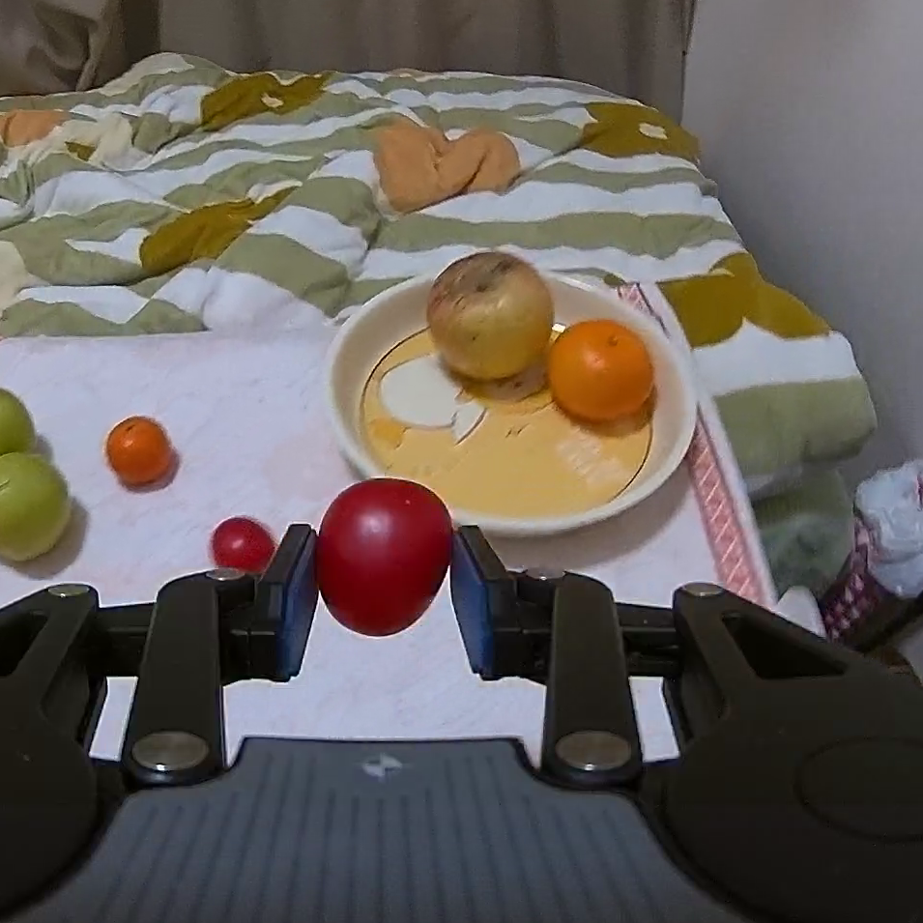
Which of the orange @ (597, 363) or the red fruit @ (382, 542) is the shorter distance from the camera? the red fruit
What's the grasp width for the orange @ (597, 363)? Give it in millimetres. 56 mm
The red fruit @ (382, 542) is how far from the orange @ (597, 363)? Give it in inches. 10.4 in
